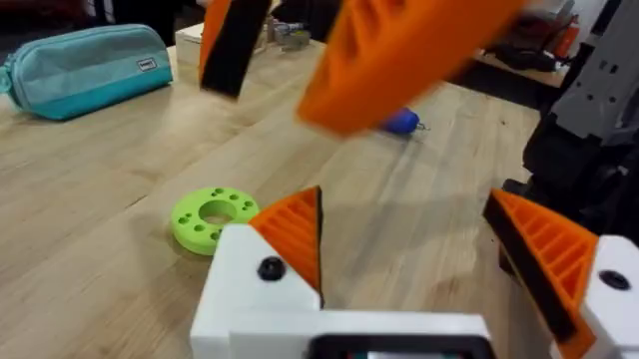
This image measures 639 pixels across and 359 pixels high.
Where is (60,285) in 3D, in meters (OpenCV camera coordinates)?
(-0.211, 0.085, 0.299)

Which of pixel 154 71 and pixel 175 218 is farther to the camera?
pixel 154 71

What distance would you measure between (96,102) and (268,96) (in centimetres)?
26.9

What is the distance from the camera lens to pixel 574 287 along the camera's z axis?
11.5cm

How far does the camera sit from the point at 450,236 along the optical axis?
431 mm

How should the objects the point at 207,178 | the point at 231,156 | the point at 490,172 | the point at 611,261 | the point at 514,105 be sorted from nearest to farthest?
the point at 611,261
the point at 207,178
the point at 231,156
the point at 490,172
the point at 514,105

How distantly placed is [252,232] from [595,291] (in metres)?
0.13

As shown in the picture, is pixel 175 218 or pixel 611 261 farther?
pixel 175 218

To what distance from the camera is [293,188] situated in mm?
453

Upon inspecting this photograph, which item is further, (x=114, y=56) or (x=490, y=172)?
(x=490, y=172)

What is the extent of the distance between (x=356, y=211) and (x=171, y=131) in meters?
0.29

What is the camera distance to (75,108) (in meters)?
0.49

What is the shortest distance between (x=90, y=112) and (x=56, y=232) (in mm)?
243

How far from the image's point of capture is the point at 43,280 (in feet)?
0.99

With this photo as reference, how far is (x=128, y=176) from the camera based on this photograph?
422 mm

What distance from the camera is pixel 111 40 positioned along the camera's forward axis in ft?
1.69

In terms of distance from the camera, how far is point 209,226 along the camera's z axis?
13.81 inches

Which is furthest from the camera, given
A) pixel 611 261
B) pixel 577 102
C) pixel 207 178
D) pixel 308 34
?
pixel 308 34

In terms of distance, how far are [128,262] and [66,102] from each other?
28.5 centimetres

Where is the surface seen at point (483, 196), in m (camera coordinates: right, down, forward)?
(0.236, 0.019, 0.513)

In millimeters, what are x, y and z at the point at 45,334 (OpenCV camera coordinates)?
(-200, 112, 267)

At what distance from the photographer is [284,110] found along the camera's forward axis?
624mm

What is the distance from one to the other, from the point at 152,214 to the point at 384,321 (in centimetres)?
32.1
